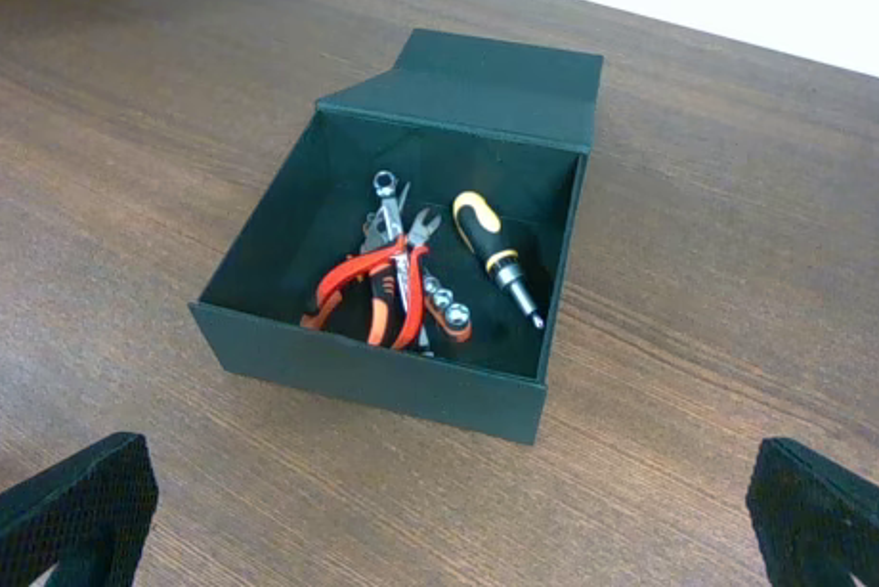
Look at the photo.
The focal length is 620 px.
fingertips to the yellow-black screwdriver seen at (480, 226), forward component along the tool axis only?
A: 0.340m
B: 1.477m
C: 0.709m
A
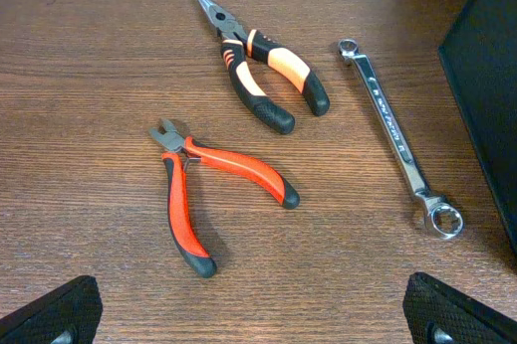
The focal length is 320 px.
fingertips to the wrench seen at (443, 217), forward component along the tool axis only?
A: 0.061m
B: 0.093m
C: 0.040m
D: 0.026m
B
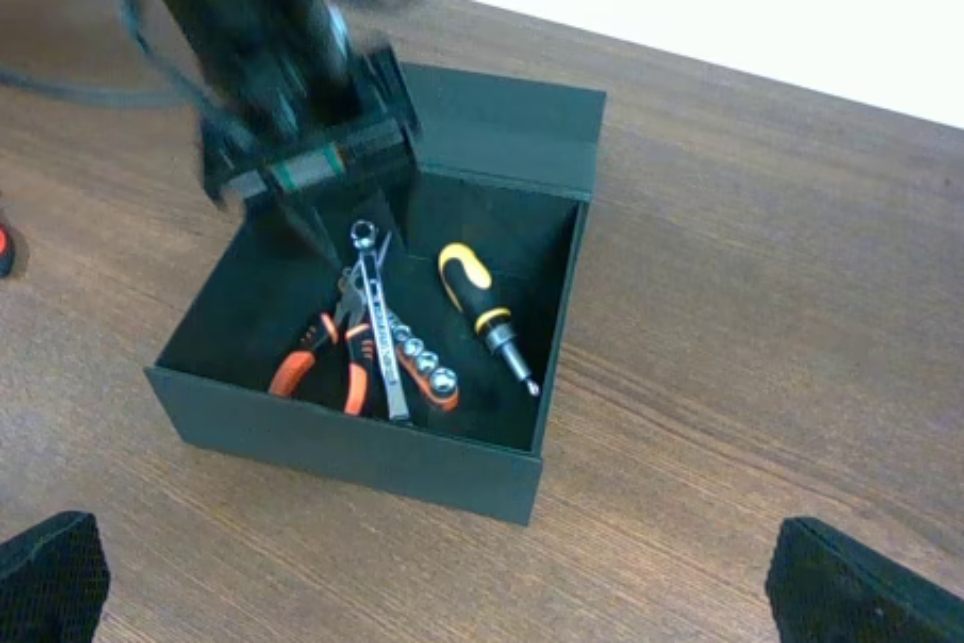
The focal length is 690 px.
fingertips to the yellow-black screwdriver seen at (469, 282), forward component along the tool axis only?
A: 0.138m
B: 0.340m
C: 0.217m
B
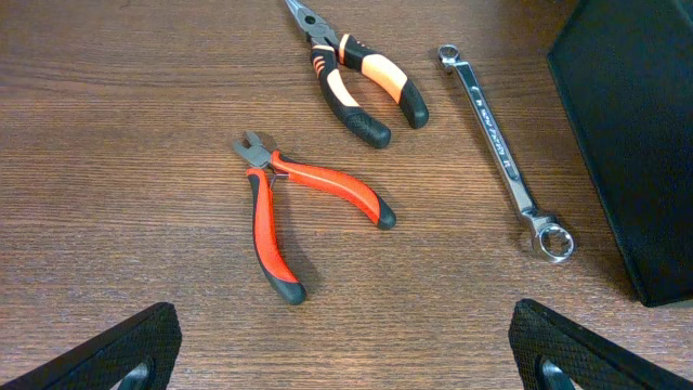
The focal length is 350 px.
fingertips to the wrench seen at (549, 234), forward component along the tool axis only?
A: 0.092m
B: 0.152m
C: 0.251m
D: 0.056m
A
